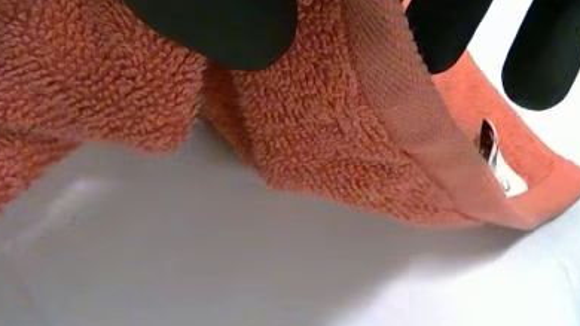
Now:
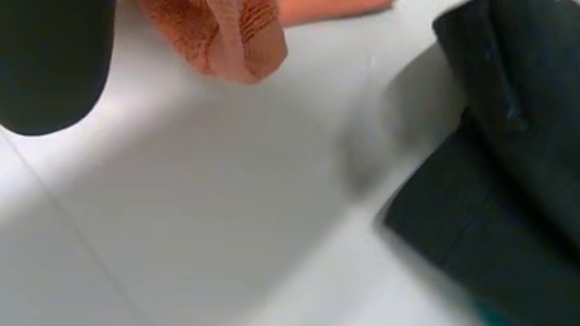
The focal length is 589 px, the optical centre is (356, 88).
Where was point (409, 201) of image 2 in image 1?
out of view
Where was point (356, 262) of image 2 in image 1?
out of view
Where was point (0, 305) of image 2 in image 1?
out of view
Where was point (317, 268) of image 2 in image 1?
out of view
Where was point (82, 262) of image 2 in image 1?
out of view
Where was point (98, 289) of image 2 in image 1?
out of view
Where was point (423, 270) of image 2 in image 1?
out of view
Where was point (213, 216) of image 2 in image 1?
out of view
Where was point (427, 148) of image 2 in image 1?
out of view
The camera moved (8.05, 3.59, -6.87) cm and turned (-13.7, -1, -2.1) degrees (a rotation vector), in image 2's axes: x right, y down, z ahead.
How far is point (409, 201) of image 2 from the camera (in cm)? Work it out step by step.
Match in image 1: out of view, so can't triangulate
Estimated depth: about 24.6 cm
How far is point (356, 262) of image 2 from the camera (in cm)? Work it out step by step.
Match in image 1: out of view, so can't triangulate
Estimated depth: about 26.0 cm
